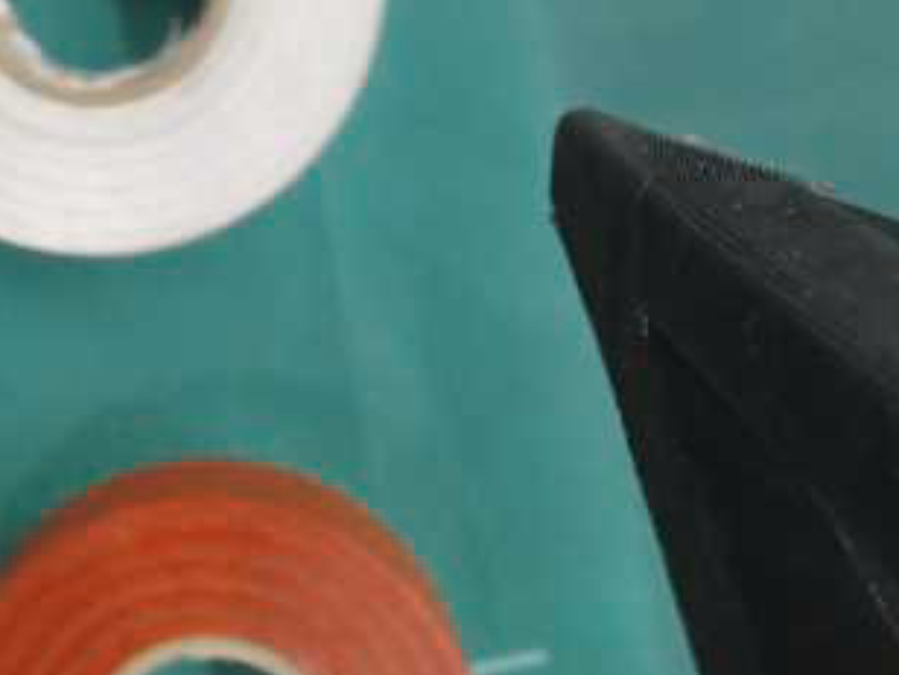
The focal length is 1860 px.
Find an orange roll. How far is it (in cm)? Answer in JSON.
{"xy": [214, 618], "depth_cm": 25.5}
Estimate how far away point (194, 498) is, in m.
0.26
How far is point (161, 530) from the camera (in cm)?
25.5
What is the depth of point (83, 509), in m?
0.26
